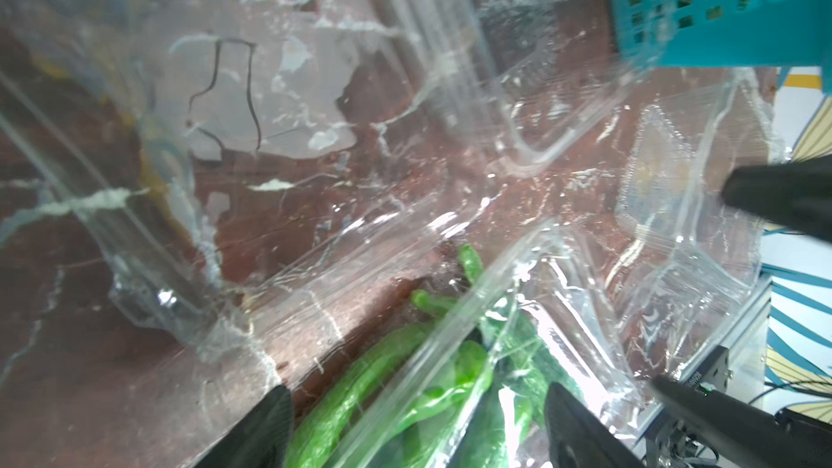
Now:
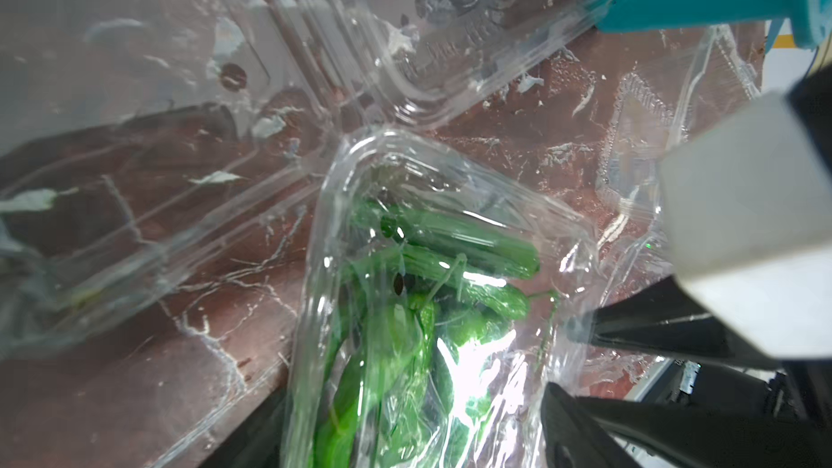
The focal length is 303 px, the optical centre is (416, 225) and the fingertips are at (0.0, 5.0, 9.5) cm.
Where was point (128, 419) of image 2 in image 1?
[174, 416]
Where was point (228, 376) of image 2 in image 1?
[267, 378]
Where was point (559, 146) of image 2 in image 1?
[583, 171]
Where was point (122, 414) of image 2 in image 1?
[169, 410]
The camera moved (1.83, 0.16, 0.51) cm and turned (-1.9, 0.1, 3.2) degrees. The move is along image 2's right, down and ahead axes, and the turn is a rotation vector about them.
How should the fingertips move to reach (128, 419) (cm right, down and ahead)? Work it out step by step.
Match in image 1: (174, 416)
Lens distortion: small
Corrected for the turn = (174, 416) rotated by (1.9, -0.1, -3.2) degrees = (189, 415)
Parallax in x = 189 - 128 = 61 px
Pixels from centre = 189 - 416 = -227 px
Depth = (focal length · move right - pixels from centre · move ahead) / parallax = (303 · 1.83 - (-227) · 0.51) / 61 = (554.49 - (-115.77)) / 61 = 670.26 / 61 = 11.0 cm
Right of the camera ≈ -10.5 cm
Down from the camera ≈ 6.6 cm
From the fingertips = (right, down, depth) - fingertips = (-10.5, 6.6, 11.0) - (0.0, 5.0, 9.5) = (-10.5, 1.6, 1.5) cm
Between the fingers? no
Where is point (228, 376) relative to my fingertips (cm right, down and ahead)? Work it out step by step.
Match in image 1: (267, 378)
Lens distortion: small
Corrected for the turn = (267, 378) rotated by (1.9, -0.1, -3.2) degrees = (277, 374)
Parallax in x = 277 - 228 = 49 px
Pixels from centre = 277 - 416 = -139 px
Depth = (focal length · move right - pixels from centre · move ahead) / parallax = (303 · 1.83 - (-139) · 0.51) / 49 = (554.49 - (-70.89)) / 49 = 625.38 / 49 = 12.8 cm
Right of the camera ≈ -7.9 cm
Down from the camera ≈ 6.0 cm
From the fingertips = (right, down, depth) - fingertips = (-7.9, 6.0, 12.8) - (0.0, 5.0, 9.5) = (-7.9, 1.0, 3.3) cm
Between the fingers? no
